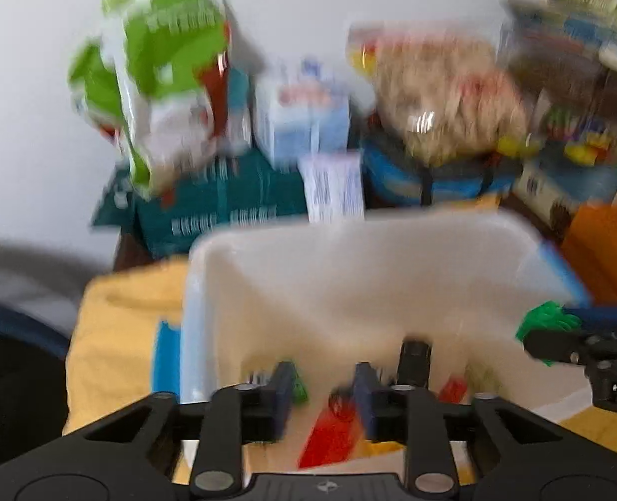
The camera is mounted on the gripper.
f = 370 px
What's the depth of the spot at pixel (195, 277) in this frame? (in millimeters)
233 mm
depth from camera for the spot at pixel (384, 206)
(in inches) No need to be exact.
22 in
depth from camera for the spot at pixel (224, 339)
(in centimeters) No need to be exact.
27 cm
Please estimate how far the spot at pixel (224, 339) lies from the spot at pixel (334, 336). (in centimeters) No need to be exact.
12 cm
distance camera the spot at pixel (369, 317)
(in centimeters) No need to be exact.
35 cm
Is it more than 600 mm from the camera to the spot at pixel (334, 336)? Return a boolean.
false
